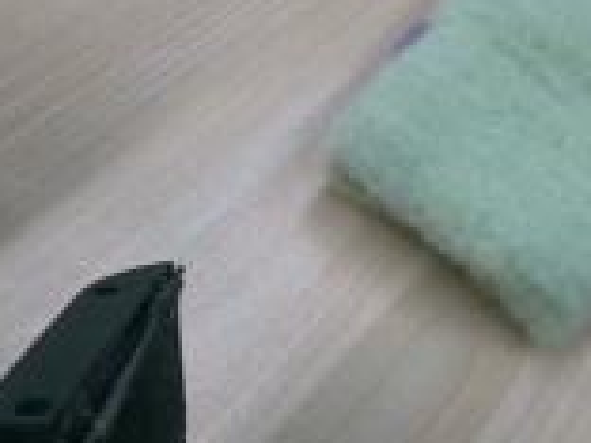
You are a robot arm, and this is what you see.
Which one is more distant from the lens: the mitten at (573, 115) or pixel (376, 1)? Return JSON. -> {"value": "pixel (376, 1)"}
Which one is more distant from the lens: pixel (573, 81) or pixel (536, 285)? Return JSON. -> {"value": "pixel (573, 81)"}
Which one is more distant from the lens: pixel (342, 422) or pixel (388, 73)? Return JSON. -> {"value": "pixel (388, 73)"}
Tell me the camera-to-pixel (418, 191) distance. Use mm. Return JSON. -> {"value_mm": 154}
